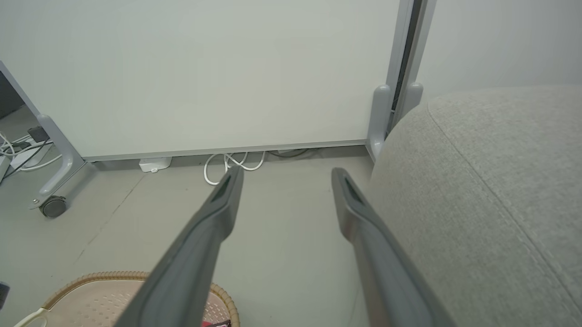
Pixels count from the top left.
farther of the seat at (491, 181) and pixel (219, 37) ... pixel (219, 37)
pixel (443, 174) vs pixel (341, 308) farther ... pixel (341, 308)
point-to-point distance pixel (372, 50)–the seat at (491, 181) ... 427 millimetres
